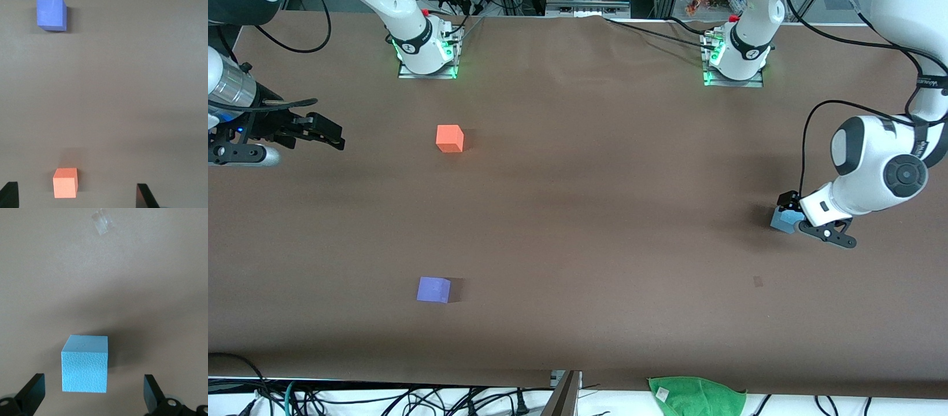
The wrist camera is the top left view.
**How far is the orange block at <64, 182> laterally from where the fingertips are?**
left: 6.1 cm

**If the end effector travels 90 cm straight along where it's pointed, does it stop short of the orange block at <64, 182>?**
no

